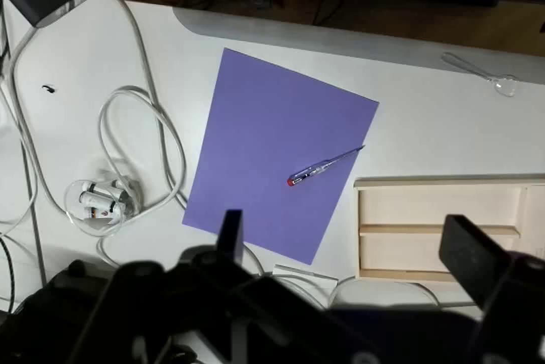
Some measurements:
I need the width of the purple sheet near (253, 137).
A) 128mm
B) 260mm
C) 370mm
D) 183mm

B

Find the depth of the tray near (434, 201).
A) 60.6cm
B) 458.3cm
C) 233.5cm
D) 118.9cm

A

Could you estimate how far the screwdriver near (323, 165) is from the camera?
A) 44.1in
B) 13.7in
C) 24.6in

C

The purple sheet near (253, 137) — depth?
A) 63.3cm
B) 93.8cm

A

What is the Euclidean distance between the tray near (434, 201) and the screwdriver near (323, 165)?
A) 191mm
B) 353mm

A

